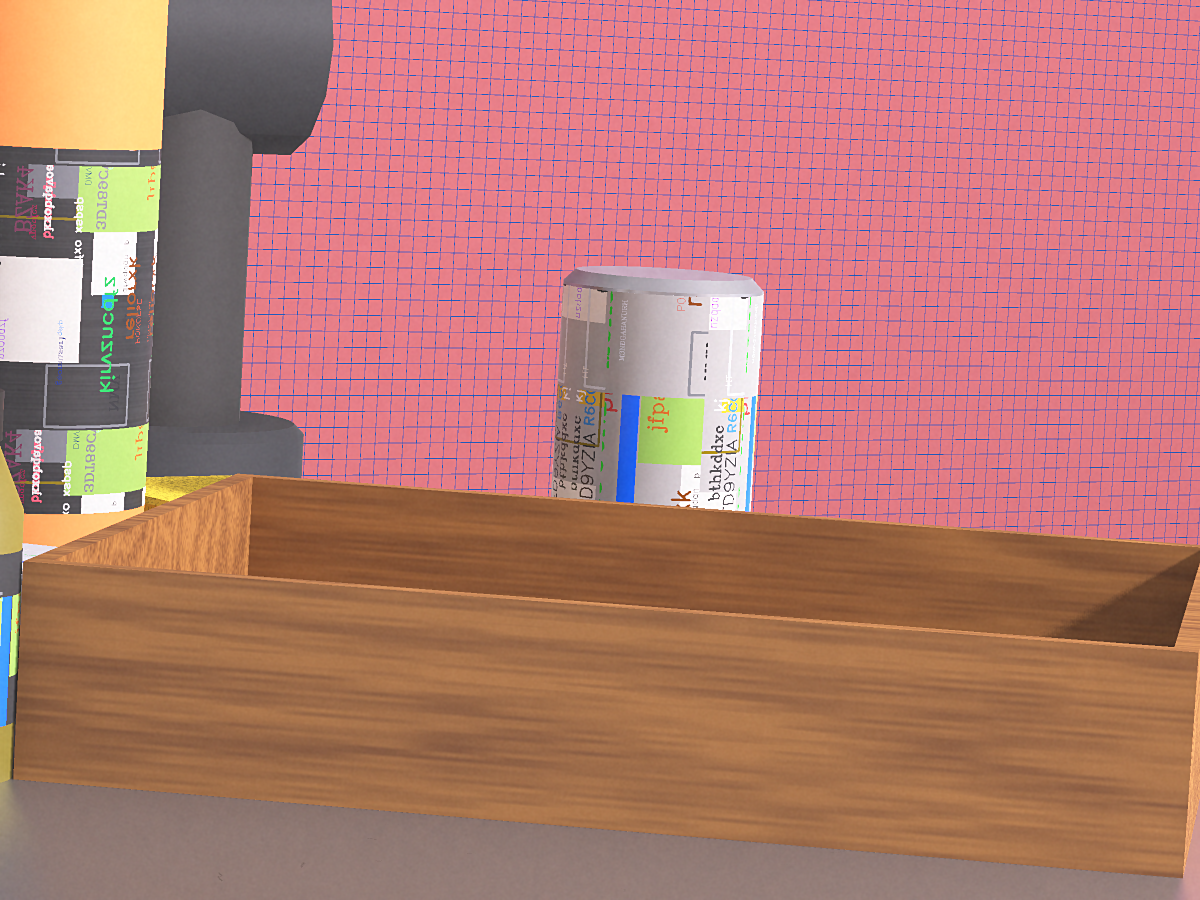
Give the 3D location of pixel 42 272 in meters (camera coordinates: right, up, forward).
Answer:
(-0.174, 0.055, 1.501)

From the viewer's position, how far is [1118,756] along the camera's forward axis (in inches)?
47.85

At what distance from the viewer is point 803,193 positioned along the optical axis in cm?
461.7

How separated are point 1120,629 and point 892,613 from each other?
69 mm

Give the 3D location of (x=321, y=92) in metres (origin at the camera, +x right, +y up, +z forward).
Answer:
(-0.108, 0.139, 1.860)

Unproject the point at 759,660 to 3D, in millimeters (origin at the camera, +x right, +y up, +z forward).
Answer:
(41, -54, 1228)

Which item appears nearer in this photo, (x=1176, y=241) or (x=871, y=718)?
(x=871, y=718)

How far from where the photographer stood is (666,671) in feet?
4.041

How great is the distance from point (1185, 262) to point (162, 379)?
3.127m

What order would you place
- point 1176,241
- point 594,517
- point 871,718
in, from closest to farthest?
1. point 871,718
2. point 594,517
3. point 1176,241

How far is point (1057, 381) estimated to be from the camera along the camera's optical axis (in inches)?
189.36

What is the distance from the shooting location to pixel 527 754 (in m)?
1.240

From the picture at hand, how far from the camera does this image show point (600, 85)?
4479 mm

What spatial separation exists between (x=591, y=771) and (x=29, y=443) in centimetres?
33.3

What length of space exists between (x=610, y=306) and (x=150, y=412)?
0.351 meters

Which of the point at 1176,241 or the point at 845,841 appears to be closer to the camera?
the point at 845,841

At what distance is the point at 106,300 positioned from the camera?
151.4 cm

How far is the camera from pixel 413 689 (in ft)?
4.077

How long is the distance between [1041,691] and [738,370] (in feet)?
1.185

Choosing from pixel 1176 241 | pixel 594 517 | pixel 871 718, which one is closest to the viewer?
pixel 871 718

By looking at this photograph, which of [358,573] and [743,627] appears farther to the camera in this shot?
[358,573]

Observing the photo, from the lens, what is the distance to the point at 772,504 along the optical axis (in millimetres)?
4639

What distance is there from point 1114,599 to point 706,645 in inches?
9.99
